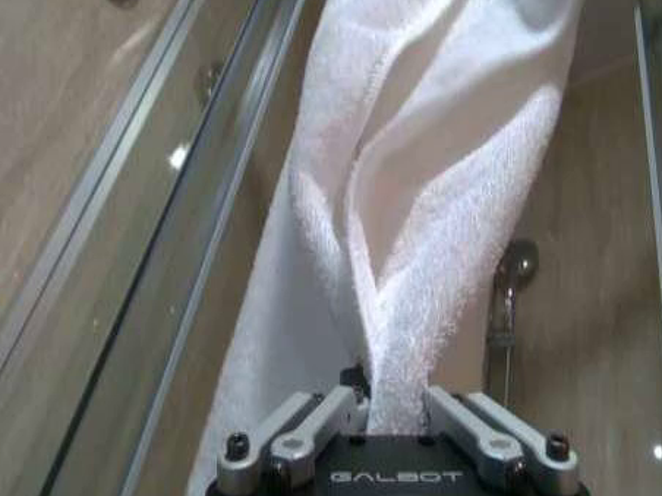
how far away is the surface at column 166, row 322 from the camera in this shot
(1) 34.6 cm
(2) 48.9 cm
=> (2) 48.9 cm
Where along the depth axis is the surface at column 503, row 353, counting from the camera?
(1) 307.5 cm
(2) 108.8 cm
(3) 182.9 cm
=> (2) 108.8 cm
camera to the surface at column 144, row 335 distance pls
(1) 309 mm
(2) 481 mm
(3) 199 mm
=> (2) 481 mm
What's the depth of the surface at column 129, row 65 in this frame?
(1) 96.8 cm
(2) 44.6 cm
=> (1) 96.8 cm
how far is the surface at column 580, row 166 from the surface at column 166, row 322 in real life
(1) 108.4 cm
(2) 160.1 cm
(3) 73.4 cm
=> (1) 108.4 cm
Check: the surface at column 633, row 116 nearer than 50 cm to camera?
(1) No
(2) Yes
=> (1) No
